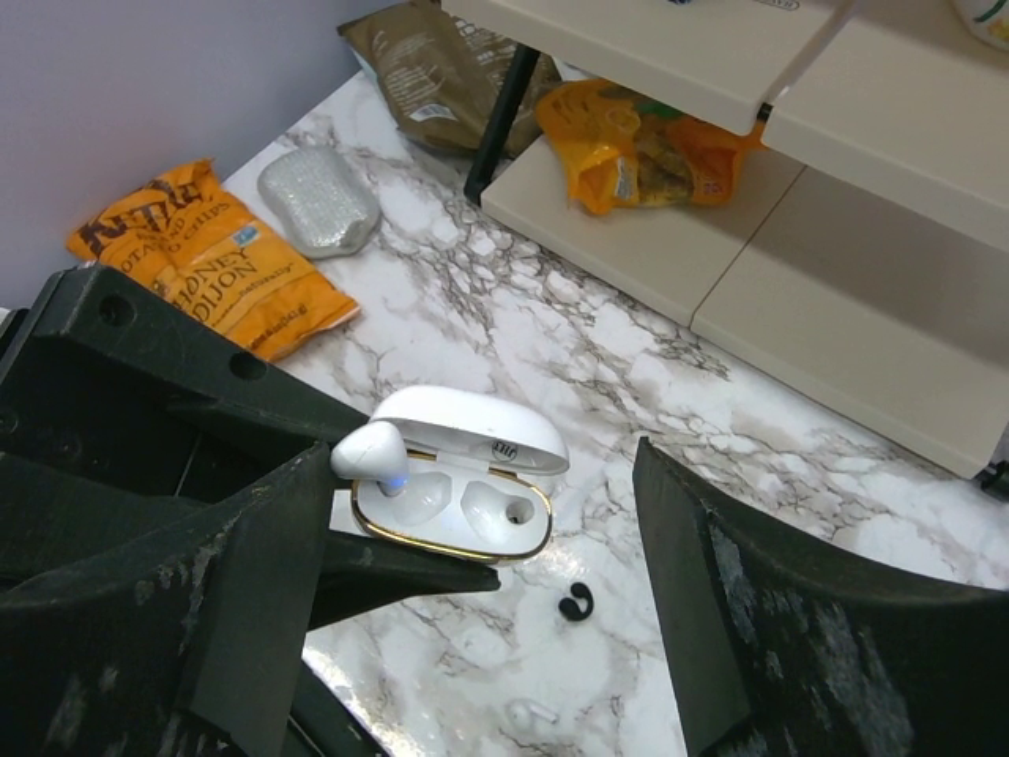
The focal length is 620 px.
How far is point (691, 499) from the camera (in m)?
0.106
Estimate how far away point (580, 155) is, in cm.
51.4
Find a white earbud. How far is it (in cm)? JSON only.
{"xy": [372, 453], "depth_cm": 14.9}
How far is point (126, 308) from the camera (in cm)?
14.9
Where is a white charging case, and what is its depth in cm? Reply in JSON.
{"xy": [464, 505], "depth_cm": 16.3}
